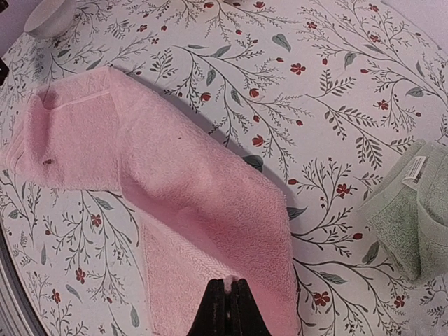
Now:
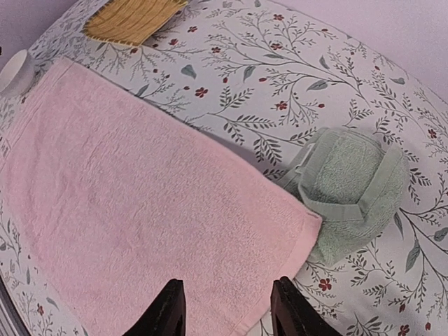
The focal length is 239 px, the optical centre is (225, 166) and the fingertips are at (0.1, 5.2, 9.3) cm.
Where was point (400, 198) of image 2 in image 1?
out of view
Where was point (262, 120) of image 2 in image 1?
[364, 117]
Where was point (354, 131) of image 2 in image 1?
out of view
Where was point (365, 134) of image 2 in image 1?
out of view
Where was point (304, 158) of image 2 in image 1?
[417, 172]
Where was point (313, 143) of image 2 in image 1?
[422, 157]
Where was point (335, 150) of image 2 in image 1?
[442, 168]
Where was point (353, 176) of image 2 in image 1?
out of view
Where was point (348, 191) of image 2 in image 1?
out of view
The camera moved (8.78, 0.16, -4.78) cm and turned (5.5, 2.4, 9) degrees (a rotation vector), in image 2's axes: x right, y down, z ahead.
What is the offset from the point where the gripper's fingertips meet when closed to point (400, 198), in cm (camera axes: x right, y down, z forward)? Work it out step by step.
In image 1: out of view, so can't triangulate
Estimated depth ≈ 18.2 cm
Right of the camera ≈ 16.5 cm
Down from the camera ≈ 3.0 cm
Offset = (right, down, depth) - fingertips = (16.5, 3.0, 18.2) - (0.1, 5.2, 9.3) = (16.4, -2.2, 8.9) cm
Would the fingertips close on that exact spot? no
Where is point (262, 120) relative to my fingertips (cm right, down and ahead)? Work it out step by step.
In image 1: (364, 117)
Lens distortion: too large to triangulate
Estimated depth ≈ 28.2 cm
Right of the camera = (x - centre x) · depth / focal length = (262 - 225) · 28.2 / 239 = 4.4 cm
Down from the camera = (y - centre y) · depth / focal length = (120 - 166) · 28.2 / 239 = -5.4 cm
Offset = (right, down, depth) - fingertips = (4.4, -5.4, 28.2) - (0.1, 5.2, 9.3) = (4.3, -10.6, 18.9) cm
Would the fingertips close on that exact spot? no
